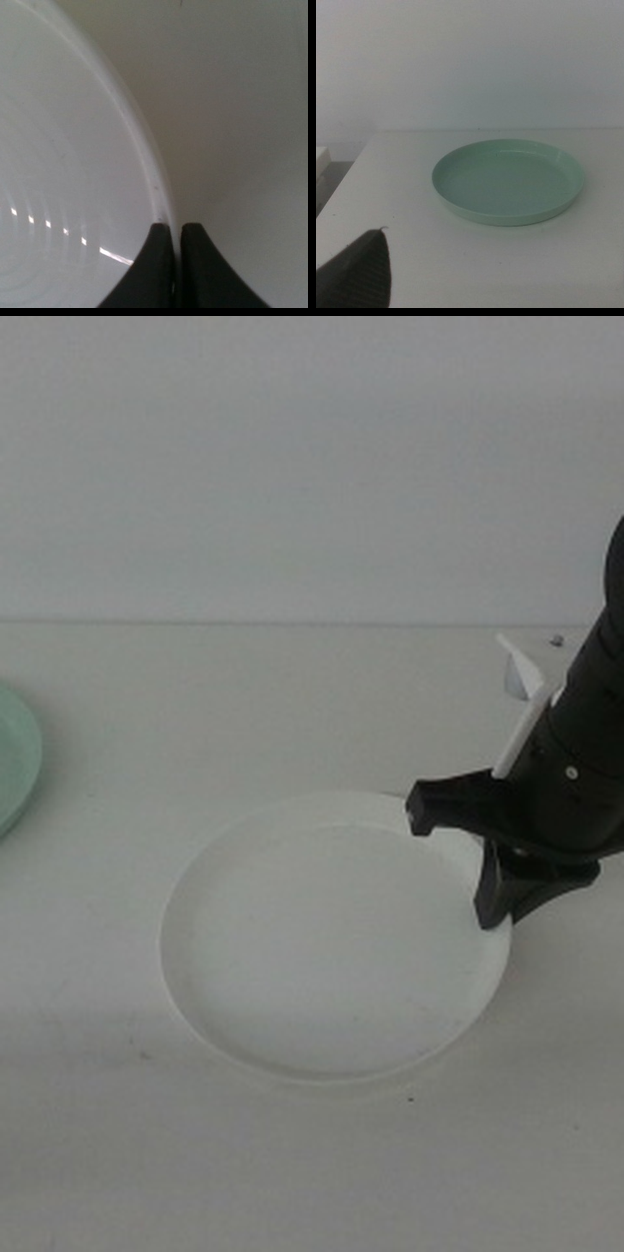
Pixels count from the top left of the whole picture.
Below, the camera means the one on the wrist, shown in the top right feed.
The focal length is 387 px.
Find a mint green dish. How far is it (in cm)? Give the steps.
Position in the image: (508, 182)
Edges: (432, 182), (583, 182)
Size in pixels = 583 - 432 = 151 px
Physical size ~ 17.8 cm
Depth = focal length * physical size / size in pixels = 387 * 17.8 / 151 = 45.6 cm
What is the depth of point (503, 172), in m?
0.502
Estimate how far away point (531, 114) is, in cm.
62.5
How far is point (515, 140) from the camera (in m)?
0.548
